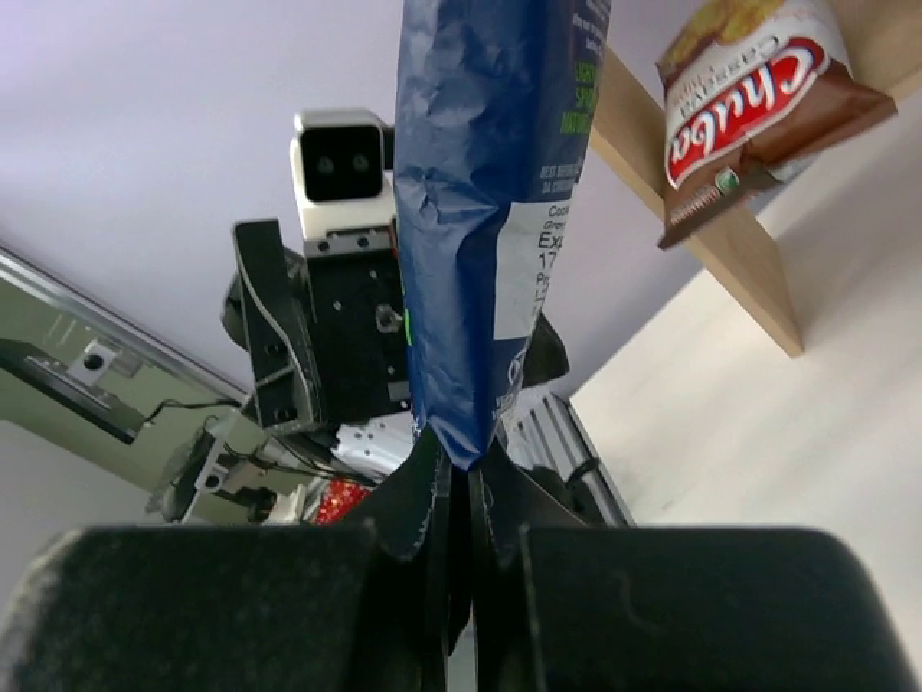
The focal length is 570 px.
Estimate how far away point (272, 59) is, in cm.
66.1
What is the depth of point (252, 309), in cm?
25.7
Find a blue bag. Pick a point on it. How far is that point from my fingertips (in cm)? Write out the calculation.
Where the fingertips would meet: pixel (459, 426), depth ≈ 14.9 cm
Blue bag: pixel (497, 75), depth ≈ 8.2 cm
Ahead = object depth - fingertip depth = 8.2 - 14.9 = -6.7 cm
Right of the fingertips ≈ 0.6 cm
Down from the fingertips ≈ -6.0 cm
Distance = √(ahead² + right² + down²) = √((-6.7)² + 0.6² + (-6.0)²) = 9.0 cm
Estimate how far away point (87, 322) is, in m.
0.76
